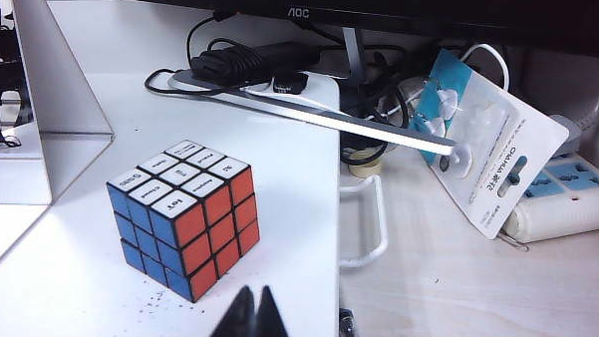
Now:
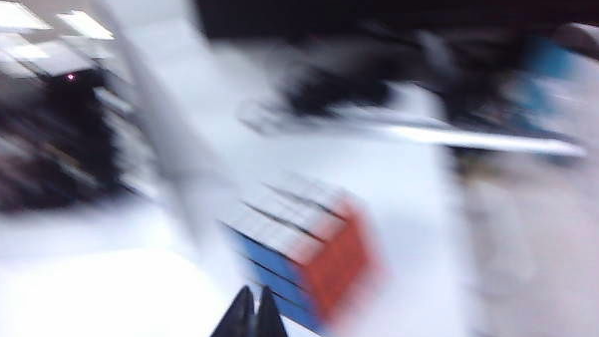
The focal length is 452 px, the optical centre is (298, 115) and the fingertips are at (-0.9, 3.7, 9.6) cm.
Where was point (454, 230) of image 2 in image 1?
[336, 211]
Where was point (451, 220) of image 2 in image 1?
[334, 201]
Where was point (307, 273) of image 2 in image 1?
[185, 236]
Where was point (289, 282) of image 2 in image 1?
[164, 244]
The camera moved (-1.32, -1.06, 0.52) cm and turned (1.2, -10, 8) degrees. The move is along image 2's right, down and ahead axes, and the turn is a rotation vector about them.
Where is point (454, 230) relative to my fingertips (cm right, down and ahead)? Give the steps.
Match in image 1: (336, 211)
Lens distortion: small
With the camera's turn undone = (336, 211) rotated by (-1.2, 10, -8) degrees = (432, 212)
Parallax in x = 432 - 454 = -22 px
Pixels from centre = 432 - 298 = 134 px
Depth = (focal length · move right - pixels from centre · move ahead) / parallax = (452 · (-1.32) - 134 · 0.52) / (-22) = (-596.64 - 69.68) / (-22) = -666.32 / (-22) = 30.3 cm
Right of the camera = (x - centre x) · depth / focal length = (454 - 298) · 30.3 / 452 = 10.5 cm
Down from the camera = (y - centre y) · depth / focal length = (230 - 115) · 30.3 / 452 = 7.7 cm
From the fingertips = (right, down, depth) - fingertips = (10.5, 7.7, 30.3) - (-0.9, 3.7, 9.6) = (11.4, 4.0, 20.7) cm
Between the fingers? no
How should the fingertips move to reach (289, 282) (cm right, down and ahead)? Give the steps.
Match in image 1: (164, 244)
Lens distortion: small
With the camera's turn undone = (164, 244) rotated by (-1.2, 10, -8) degrees = (265, 262)
Parallax in x = 265 - 289 = -24 px
Pixels from centre = 265 - 298 = -33 px
Depth = (focal length · move right - pixels from centre · move ahead) / parallax = (452 · (-1.32) - (-33) · 0.52) / (-24) = (-596.64 - (-17.16)) / (-24) = -579.48 / (-24) = 24.1 cm
Right of the camera = (x - centre x) · depth / focal length = (289 - 298) · 24.1 / 452 = -0.5 cm
Down from the camera = (y - centre y) · depth / focal length = (282 - 115) · 24.1 / 452 = 8.9 cm
From the fingertips = (right, down, depth) - fingertips = (-0.5, 8.9, 24.1) - (-0.9, 3.7, 9.6) = (0.4, 5.2, 14.5) cm
Between the fingers? no
